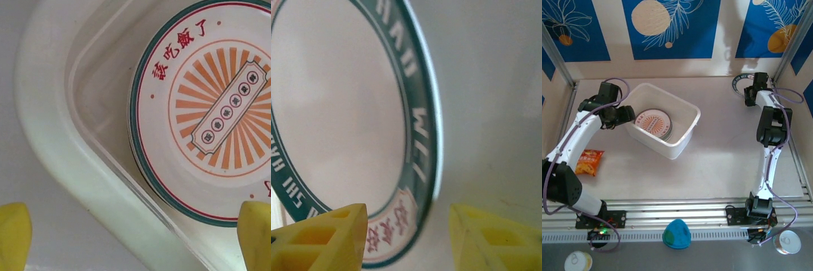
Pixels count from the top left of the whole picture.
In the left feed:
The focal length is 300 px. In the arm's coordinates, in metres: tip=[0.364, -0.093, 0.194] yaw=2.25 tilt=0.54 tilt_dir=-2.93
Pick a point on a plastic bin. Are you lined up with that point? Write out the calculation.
Plastic bin: at (49, 129)
Going straight down, the gripper lands at: (134, 217)
Gap right in the image ~ -0.025 m
Gap up in the image ~ 0.028 m
Image right, in the arm's axes = (cos(yaw), sin(yaw)) = (cos(2.25), sin(2.25)) = (-0.628, 0.778)
Image up, in the arm's axes = (-sin(yaw), cos(yaw)) = (-0.778, -0.628)
Move = gap right * image right + gap up * image up = -0.025 * (-0.628, 0.778) + 0.028 * (-0.778, -0.628) = (-0.006, -0.037) m
Target = tip + move = (0.364, -0.093) + (-0.006, -0.037) = (0.358, -0.130) m
Length of the move = sqrt((-0.006)**2 + (-0.037)**2) = 0.037 m
Lined up (within 0.02 m)? 0.037 >= 0.02, so no
